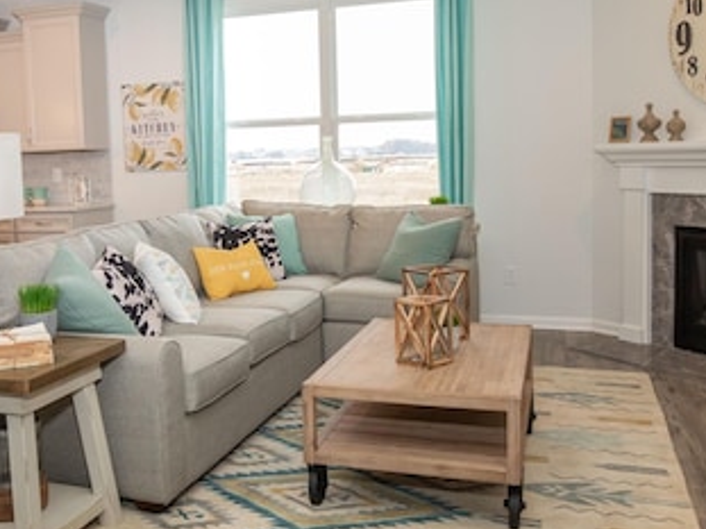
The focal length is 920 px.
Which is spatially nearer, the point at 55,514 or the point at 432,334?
the point at 55,514

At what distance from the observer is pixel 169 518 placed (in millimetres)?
3096

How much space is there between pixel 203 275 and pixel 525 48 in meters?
2.94

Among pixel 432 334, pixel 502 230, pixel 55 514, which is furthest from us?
pixel 502 230

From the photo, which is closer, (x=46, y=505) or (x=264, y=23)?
(x=46, y=505)

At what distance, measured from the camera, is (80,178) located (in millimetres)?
7622

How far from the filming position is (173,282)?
4196 millimetres

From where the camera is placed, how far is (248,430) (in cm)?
391

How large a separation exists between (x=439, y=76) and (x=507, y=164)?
781 mm

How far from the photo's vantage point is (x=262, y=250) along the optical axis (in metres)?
5.48

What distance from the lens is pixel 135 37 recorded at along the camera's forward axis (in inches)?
293

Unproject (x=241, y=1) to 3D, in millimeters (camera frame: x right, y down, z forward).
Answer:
(-851, -1990, 7156)

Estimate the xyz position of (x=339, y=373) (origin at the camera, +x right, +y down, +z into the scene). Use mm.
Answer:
(-50, 390, 3265)

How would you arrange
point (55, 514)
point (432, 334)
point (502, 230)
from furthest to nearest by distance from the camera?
point (502, 230) > point (432, 334) > point (55, 514)

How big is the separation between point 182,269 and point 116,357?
1.55 metres

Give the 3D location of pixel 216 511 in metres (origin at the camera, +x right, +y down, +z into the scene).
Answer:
(-0.48, 0.87, 3.16)

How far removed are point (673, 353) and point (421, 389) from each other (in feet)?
10.3

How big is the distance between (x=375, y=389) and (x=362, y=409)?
1.82 ft

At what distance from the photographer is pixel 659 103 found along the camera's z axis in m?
5.86

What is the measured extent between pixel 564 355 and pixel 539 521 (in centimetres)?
273

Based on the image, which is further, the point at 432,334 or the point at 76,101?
the point at 76,101

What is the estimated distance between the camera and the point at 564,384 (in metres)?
4.92

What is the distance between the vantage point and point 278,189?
23.9 feet
